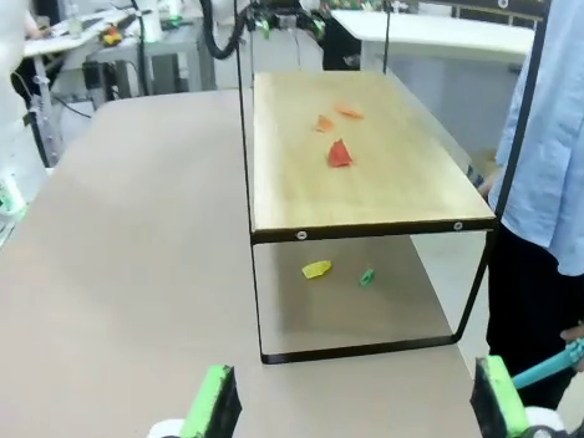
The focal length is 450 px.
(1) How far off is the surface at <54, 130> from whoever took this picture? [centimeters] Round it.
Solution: 237 cm
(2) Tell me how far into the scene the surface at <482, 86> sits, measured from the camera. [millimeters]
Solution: 2314 mm
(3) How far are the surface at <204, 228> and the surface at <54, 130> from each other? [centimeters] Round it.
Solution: 224 cm
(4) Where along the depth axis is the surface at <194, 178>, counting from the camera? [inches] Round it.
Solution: 29 in
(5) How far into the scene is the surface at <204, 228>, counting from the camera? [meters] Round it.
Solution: 0.62 m
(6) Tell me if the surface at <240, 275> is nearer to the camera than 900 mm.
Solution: Yes
